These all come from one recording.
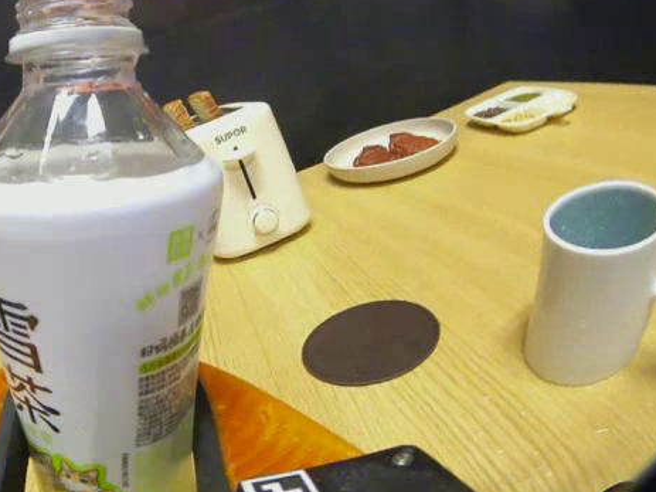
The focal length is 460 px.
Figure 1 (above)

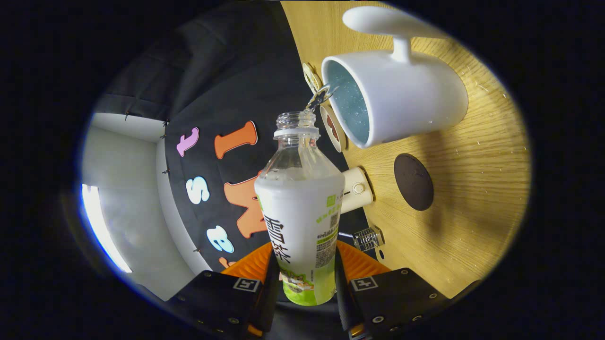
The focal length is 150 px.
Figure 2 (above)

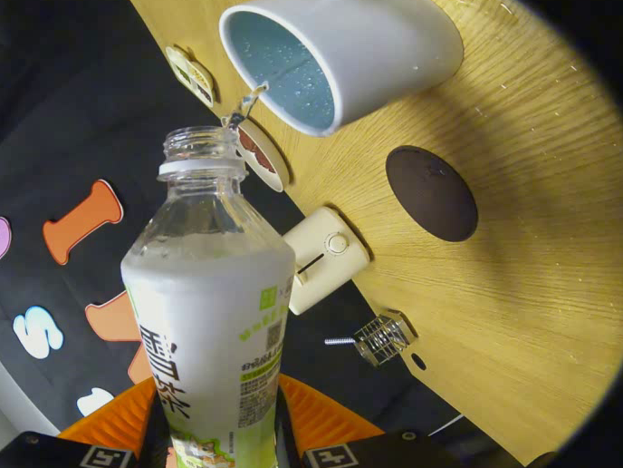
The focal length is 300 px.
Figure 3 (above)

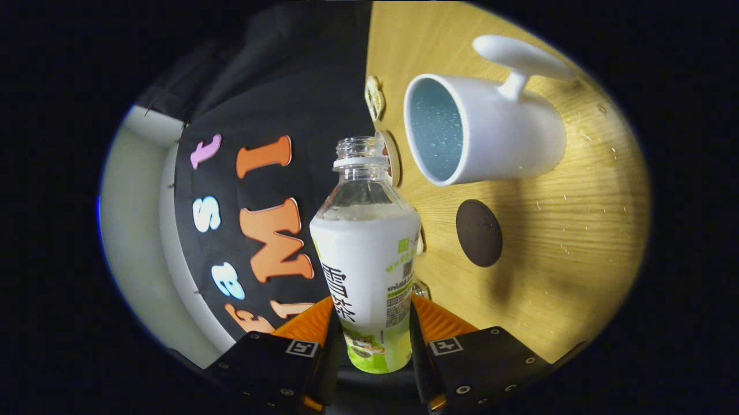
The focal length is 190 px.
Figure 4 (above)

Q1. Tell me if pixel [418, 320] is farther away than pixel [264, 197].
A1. No.

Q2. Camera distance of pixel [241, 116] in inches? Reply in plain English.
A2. 26.4 in, roughly.

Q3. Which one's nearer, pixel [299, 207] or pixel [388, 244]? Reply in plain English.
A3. Pixel [388, 244] is closer.

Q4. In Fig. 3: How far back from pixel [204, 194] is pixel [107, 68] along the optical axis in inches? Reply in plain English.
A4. 21.8 in more distance.

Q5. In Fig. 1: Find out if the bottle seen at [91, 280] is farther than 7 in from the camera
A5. No.

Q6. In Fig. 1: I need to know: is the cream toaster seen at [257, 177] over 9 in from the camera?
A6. Yes.

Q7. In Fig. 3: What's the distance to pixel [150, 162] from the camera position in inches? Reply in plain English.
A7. Depth: 25.8 in.

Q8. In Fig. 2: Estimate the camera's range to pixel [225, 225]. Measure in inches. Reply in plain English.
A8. Estimated at 31.2 in.

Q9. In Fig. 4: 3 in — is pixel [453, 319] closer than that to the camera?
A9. No.

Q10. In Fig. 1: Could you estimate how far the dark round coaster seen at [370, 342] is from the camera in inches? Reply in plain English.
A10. It's roughly 12.0 in from the lens.

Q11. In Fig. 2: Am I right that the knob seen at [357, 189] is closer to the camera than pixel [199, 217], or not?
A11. Yes.

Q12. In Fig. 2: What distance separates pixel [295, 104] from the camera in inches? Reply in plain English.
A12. Roughly 27.1 in.

